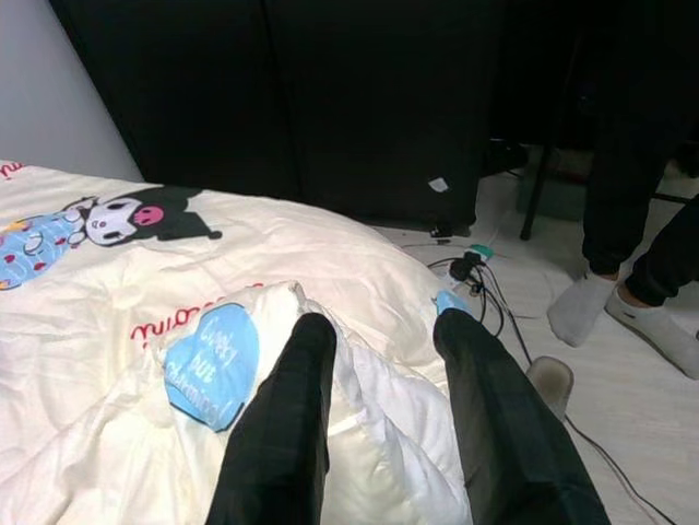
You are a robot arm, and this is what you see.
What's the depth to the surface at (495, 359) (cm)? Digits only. 8.1
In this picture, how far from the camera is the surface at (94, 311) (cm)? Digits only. 44.9
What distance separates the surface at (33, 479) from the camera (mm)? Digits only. 281
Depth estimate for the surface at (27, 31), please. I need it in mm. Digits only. 886
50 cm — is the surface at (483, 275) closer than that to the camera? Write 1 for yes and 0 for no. 0
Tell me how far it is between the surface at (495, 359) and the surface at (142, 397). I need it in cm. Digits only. 28.3
